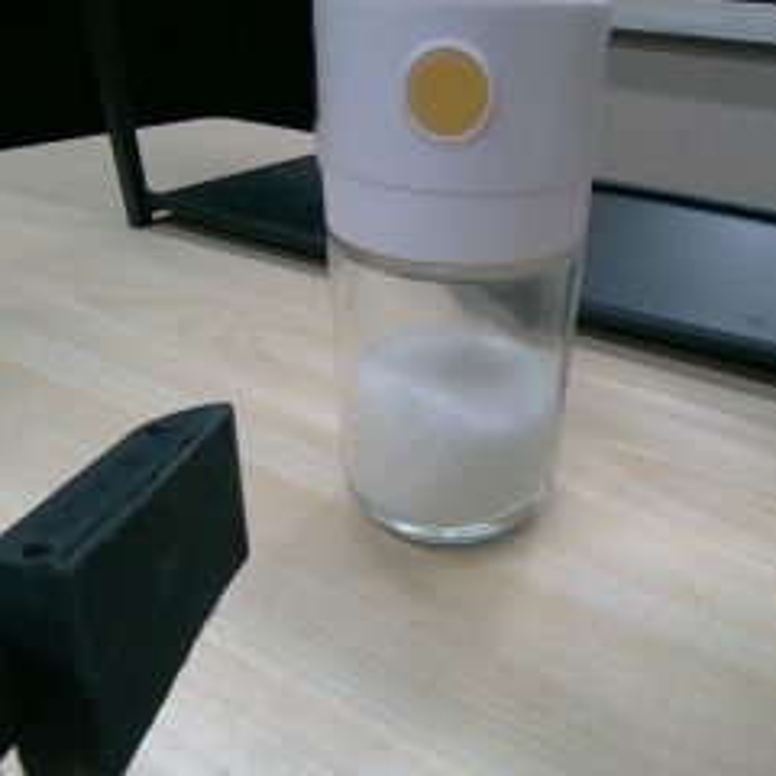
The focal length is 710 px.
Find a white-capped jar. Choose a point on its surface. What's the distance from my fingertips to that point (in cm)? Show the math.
Where the fingertips would meet: at (529, 429), depth: about 11.2 cm
White-capped jar: at (457, 79), depth: about 12.1 cm
Forward = object depth - fingertip depth = 12.1 - 11.2 = 0.9 cm
Right of the fingertips: about -1.2 cm
Down from the fingertips: about -6.0 cm
Total distance = sqrt(forward^2 + right^2 + down^2) = sqrt(0.9^2 + (-1.2)^2 + (-6.0)^2) = 6.2 cm
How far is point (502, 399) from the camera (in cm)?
16.2
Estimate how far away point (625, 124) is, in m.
1.60
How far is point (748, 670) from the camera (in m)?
0.16
